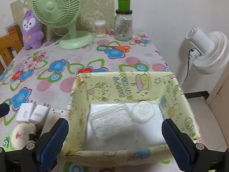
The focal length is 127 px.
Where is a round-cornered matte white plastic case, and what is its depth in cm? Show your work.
Position in the image: (143, 112)
Endpoints: (136, 104), (149, 120)
Size in pixels = √((149 - 136)² + (120 - 104)²) = 21 px
Actual size ≈ 4.5 cm
Depth = focal length · actual size / size in pixels = 127 · 4.5 / 21 = 27.2 cm
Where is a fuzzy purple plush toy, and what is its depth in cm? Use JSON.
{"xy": [31, 31], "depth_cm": 49.0}
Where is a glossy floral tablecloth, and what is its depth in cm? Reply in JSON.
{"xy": [66, 72], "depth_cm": 40.1}
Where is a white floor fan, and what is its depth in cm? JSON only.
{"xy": [208, 51], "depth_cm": 54.2}
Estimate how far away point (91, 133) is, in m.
0.24
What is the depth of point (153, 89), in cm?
26.6
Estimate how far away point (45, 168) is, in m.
0.07
